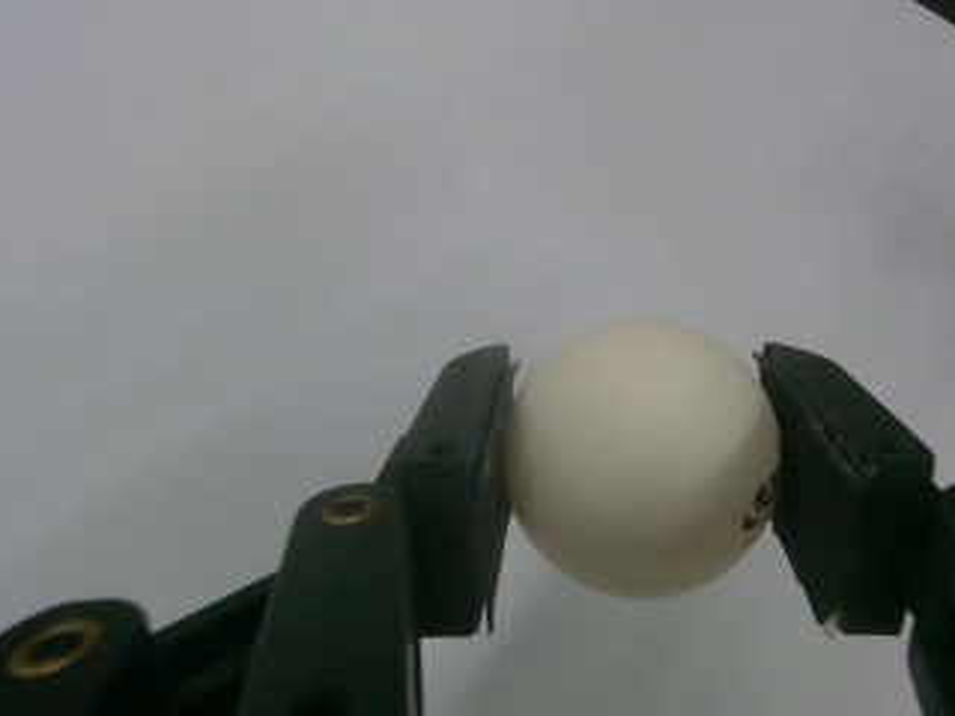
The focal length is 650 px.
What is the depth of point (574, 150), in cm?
25.3
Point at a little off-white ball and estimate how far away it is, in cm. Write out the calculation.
Position in the image: (643, 454)
Endpoints: (508, 459), (777, 459)
Size in pixels = 777 − 508 = 269 px
True size ≈ 3.2 cm
Depth = focal length × true size / size in pixels = 650 × 3.2 / 269 = 7.7 cm
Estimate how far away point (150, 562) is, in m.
0.153
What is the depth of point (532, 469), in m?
0.078
